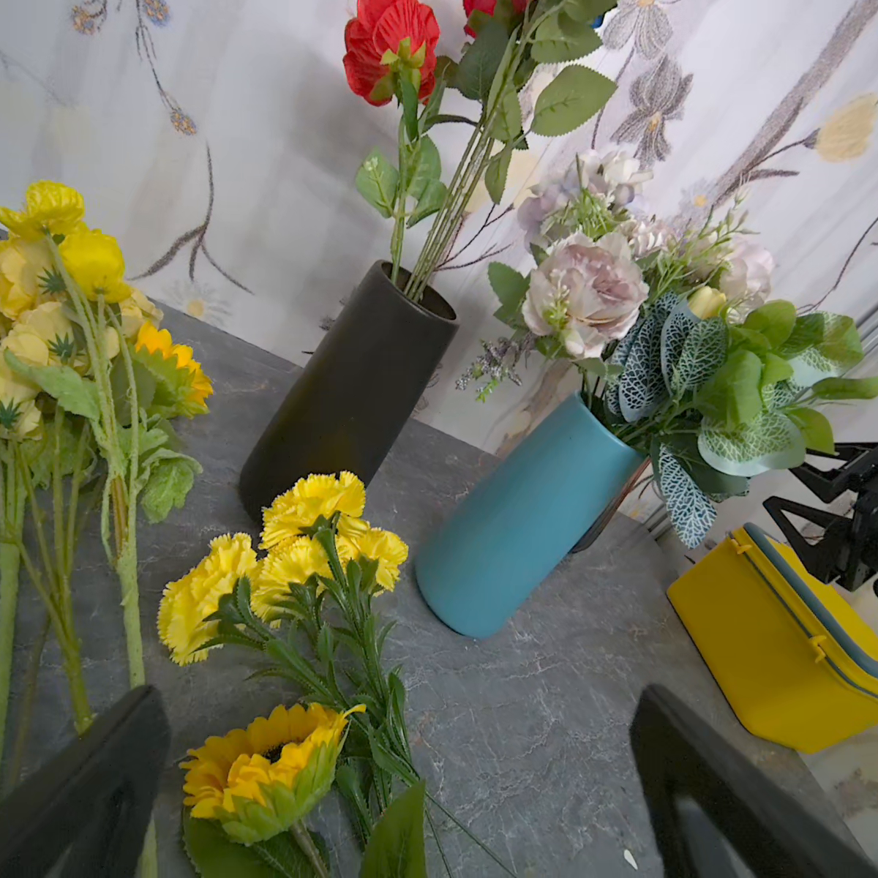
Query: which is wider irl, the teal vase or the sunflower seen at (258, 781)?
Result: The teal vase
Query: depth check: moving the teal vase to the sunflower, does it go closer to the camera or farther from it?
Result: Closer
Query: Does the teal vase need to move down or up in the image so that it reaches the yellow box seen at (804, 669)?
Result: Down
